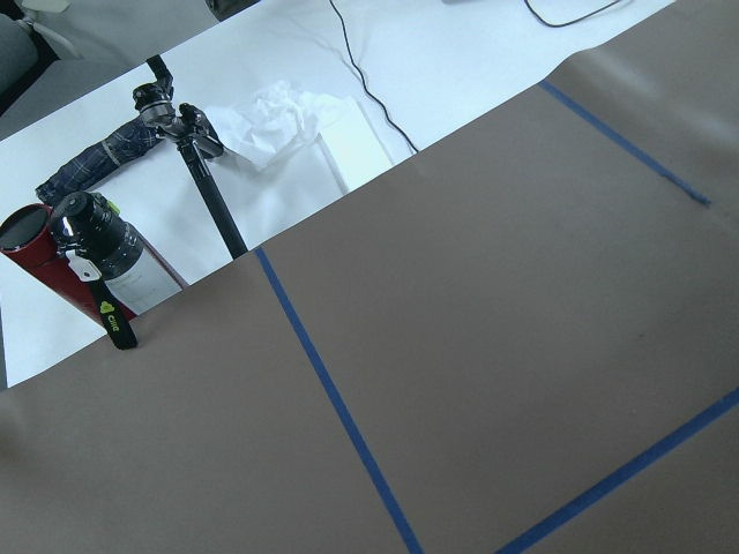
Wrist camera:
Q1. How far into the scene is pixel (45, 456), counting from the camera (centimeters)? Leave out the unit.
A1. 49.8

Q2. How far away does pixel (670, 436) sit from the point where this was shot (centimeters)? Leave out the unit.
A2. 39.0

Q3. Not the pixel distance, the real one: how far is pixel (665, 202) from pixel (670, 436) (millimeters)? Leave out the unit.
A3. 217

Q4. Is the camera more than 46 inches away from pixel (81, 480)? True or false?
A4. False.

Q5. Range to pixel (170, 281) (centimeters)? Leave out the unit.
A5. 56.0

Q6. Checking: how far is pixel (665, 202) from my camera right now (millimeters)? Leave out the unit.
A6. 490

